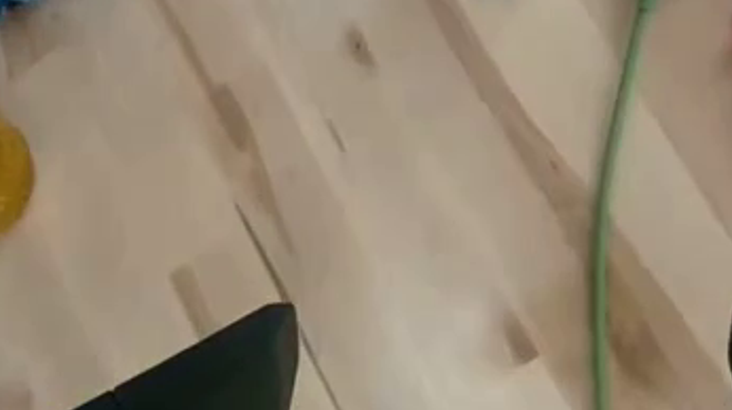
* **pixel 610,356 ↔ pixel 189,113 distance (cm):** 22.0
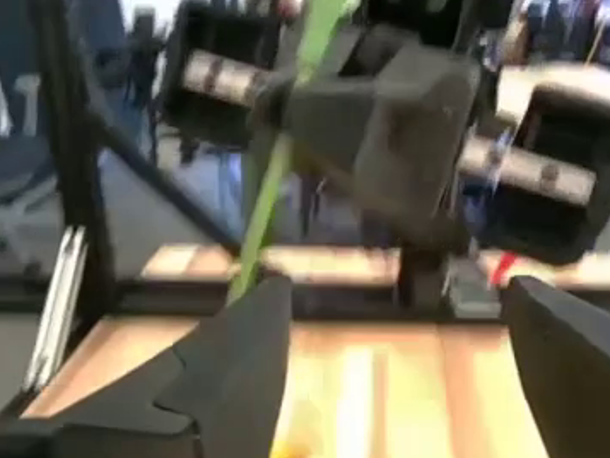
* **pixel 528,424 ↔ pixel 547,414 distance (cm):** 42.7
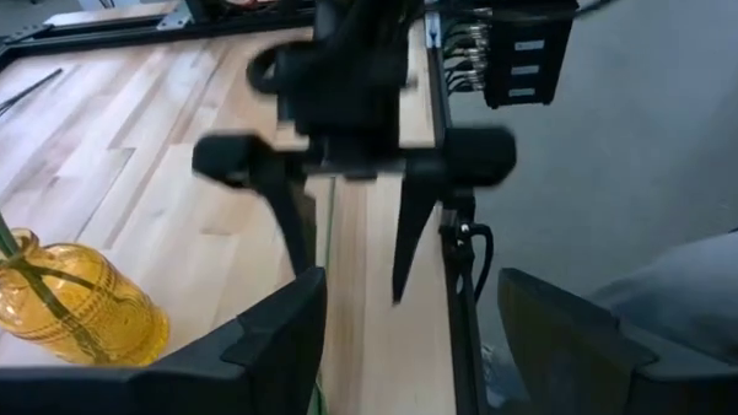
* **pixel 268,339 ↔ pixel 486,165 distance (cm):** 16.7
